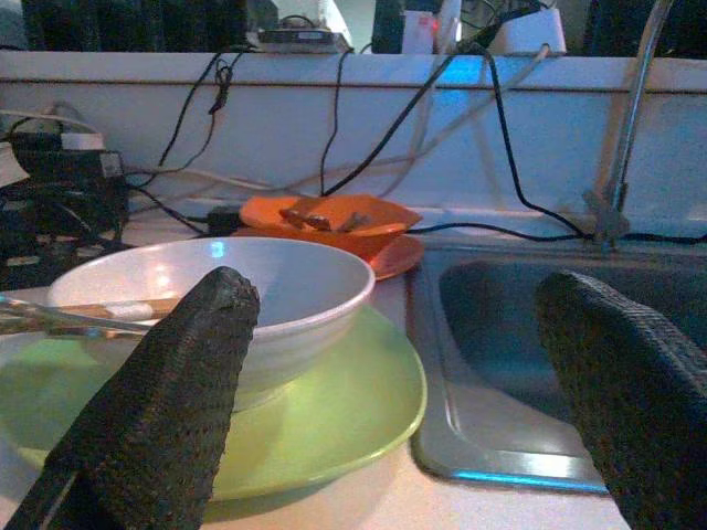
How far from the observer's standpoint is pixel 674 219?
1.984 ft

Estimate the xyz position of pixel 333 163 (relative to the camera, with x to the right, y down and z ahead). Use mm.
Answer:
(-31, -137, 606)

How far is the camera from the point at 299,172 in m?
0.616

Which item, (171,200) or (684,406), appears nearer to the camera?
(684,406)

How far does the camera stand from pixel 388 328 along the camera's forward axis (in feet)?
1.022

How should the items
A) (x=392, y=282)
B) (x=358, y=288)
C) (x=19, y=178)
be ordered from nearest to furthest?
(x=358, y=288)
(x=392, y=282)
(x=19, y=178)

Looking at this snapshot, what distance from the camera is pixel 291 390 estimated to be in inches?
9.53

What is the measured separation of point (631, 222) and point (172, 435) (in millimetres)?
688

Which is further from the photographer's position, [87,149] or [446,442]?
[87,149]

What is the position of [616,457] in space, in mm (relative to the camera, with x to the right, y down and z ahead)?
(43, 32, 73)

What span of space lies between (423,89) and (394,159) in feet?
0.346

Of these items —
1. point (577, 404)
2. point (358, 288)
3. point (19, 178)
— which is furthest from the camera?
point (19, 178)

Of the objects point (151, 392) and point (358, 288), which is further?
point (358, 288)

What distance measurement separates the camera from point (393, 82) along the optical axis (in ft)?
1.848

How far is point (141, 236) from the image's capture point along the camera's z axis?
1.931 feet

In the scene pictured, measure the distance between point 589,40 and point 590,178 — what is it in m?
0.212

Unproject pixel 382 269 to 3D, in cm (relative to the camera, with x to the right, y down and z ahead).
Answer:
(2.7, 0.6, 45.1)

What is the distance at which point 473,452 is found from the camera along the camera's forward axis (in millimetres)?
214

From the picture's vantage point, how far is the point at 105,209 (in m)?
0.583

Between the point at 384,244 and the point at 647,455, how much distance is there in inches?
15.03

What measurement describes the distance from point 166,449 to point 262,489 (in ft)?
0.424

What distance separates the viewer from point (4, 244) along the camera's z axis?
402mm

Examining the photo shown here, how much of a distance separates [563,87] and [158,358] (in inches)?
23.79
